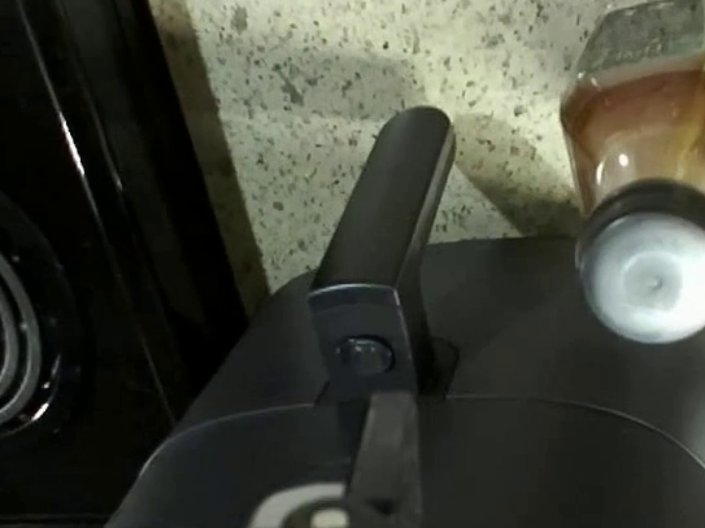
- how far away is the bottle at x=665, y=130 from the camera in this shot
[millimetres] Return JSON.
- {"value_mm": 273}
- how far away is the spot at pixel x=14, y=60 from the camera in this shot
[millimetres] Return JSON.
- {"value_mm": 445}
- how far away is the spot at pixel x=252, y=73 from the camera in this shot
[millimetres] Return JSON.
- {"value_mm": 475}
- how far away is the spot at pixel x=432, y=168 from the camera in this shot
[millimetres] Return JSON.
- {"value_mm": 384}
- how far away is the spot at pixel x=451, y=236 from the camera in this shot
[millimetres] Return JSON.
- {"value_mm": 480}
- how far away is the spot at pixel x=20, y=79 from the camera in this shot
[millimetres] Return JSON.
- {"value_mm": 447}
